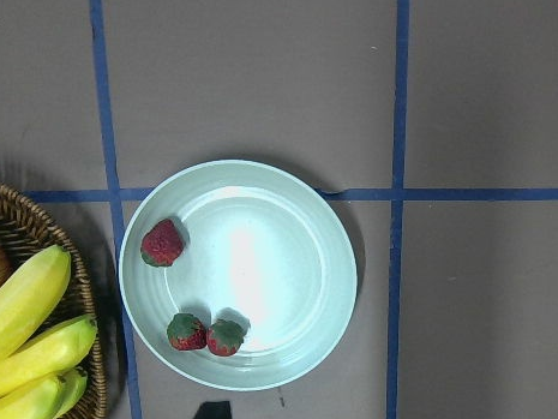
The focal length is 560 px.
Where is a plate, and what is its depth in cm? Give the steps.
Pixel: (267, 263)
Edge pixels: (119, 274), (355, 274)
Span in pixels = 355 − 119 = 236 px
Real span ≈ 19.4 cm
Depth = focal length × real span / span in pixels = 560 × 19.4 / 236 = 46.0 cm
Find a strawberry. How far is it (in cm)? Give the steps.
Pixel: (162, 246)
Edge pixels: (145, 262), (177, 230)
Span in pixels = √((177 − 145)² + (262 − 230)²) = 45 px
Real span ≈ 3.5 cm
Depth = focal length × real span / span in pixels = 560 × 3.5 / 45 = 43.6 cm
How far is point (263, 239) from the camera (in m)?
0.475
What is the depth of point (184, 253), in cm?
47.7
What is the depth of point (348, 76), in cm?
44.6
